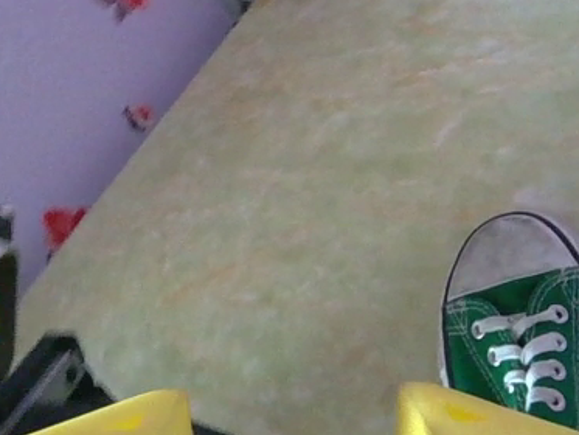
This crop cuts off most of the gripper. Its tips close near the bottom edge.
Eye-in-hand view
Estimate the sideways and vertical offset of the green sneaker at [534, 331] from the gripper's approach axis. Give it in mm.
right 118 millimeters, down 114 millimeters
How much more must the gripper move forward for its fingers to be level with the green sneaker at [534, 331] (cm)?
16.1 centimeters
